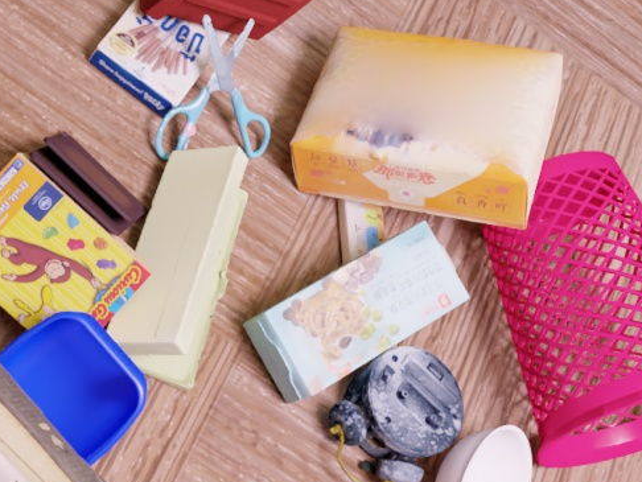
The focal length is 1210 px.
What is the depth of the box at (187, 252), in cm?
93.5
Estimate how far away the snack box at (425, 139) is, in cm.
100.9
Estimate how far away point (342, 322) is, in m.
0.94
